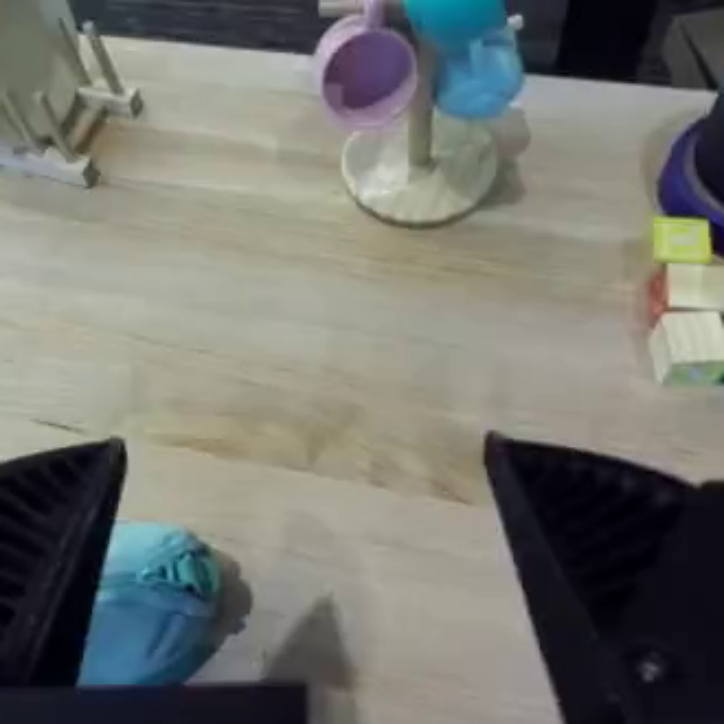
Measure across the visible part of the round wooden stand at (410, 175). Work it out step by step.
Physical size ~ 9.5 cm
Edge pixels: (350, 189), (496, 157)
Size in pixels = sqrt((496 - 350)**2 + (189 - 157)**2) = 149 px
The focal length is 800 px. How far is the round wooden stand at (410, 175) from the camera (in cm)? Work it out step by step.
Depth = focal length * physical size / size in pixels = 800 * 9.5 / 149 = 51.0 cm
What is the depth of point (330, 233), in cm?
51.1
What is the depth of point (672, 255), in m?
0.442
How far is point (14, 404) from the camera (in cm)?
47.7
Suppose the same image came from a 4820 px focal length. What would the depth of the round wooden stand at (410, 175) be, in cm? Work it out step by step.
Depth = focal length * physical size / size in pixels = 4820 * 9.5 / 149 = 307.3 cm
